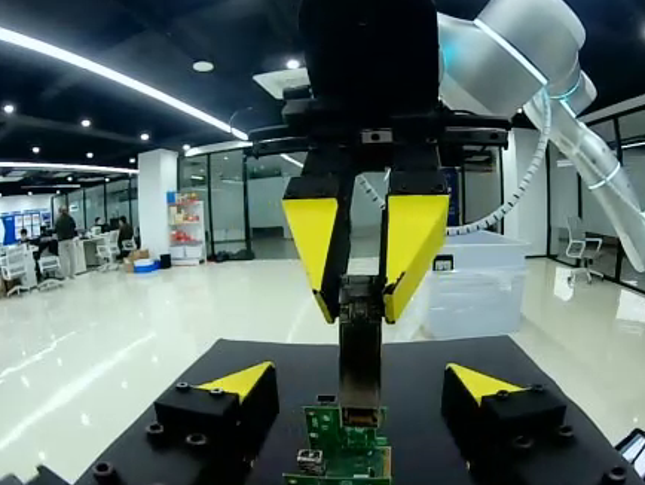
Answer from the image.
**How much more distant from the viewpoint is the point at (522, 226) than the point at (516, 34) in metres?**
approx. 4.52 m

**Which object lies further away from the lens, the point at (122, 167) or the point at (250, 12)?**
the point at (122, 167)

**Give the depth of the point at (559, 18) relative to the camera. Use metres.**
approx. 0.17 m

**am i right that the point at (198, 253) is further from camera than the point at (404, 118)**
yes

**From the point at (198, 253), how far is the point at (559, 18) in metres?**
approx. 6.21 m

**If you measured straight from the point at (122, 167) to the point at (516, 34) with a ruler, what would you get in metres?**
approx. 7.29 m

